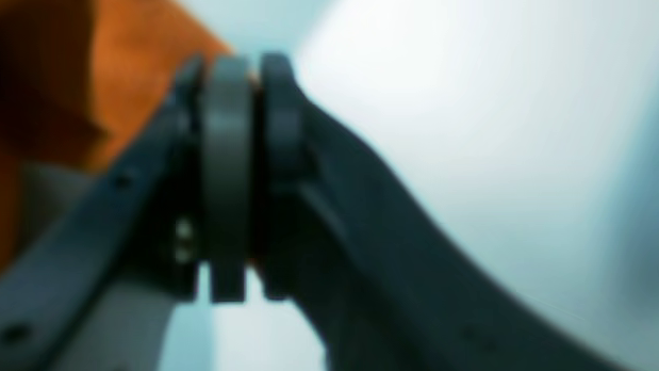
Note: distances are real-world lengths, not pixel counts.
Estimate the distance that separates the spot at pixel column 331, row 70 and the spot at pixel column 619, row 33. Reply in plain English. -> Estimated: 9.6 centimetres.
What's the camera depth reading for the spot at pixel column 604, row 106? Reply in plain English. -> Its depth is about 19.8 centimetres.
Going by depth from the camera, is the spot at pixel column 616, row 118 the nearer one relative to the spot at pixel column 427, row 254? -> No
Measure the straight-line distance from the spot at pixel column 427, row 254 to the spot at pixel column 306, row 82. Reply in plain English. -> About 11.9 centimetres apart.
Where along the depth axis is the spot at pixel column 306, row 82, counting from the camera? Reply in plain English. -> I'd estimate 18.2 centimetres.
